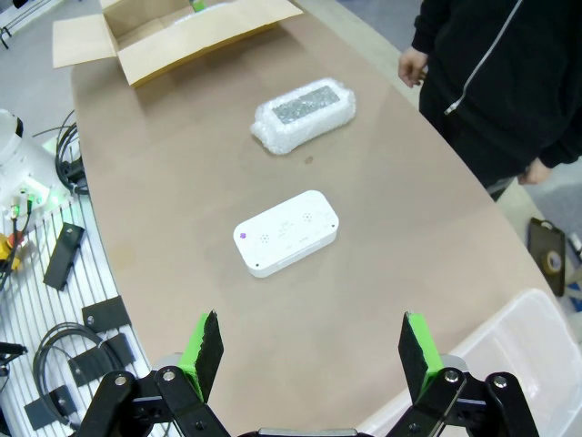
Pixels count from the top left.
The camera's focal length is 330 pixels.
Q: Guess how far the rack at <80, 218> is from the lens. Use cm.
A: 65.6 centimeters.
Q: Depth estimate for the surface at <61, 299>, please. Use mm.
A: 584 millimeters.
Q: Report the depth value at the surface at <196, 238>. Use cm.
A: 47.8 centimeters.
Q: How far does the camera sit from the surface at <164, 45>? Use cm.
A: 50.1 centimeters.
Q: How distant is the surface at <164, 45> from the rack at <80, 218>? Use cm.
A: 43.1 centimeters.
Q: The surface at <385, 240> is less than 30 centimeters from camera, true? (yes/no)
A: No.
